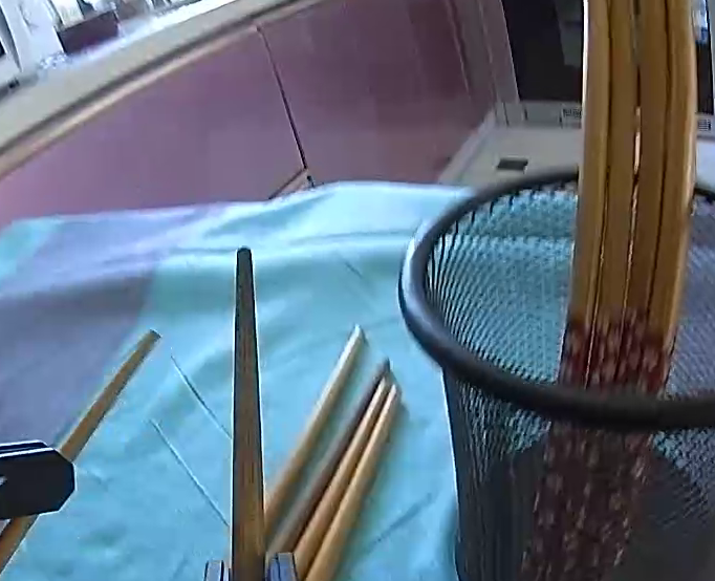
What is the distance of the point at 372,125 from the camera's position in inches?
61.04

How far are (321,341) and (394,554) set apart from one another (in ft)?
0.37

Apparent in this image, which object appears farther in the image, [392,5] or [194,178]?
[392,5]

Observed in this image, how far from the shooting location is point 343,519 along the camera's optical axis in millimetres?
190

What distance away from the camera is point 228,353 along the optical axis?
283mm

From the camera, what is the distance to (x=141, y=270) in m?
0.35

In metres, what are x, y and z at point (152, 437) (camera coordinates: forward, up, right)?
(0.248, -0.059, -0.083)

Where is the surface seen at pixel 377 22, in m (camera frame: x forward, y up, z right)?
(1.562, 0.691, 0.075)

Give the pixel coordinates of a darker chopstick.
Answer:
(246, 410)

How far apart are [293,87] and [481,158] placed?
44.36 inches

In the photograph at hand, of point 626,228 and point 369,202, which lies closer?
point 626,228

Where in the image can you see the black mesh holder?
(606, 536)

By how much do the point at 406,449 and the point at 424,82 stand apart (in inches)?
69.93

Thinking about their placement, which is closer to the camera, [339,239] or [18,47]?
[339,239]

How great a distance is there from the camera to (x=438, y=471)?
0.679 ft

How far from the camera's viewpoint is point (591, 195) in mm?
145

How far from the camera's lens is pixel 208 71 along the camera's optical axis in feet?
3.29

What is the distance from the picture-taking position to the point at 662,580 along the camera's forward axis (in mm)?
120
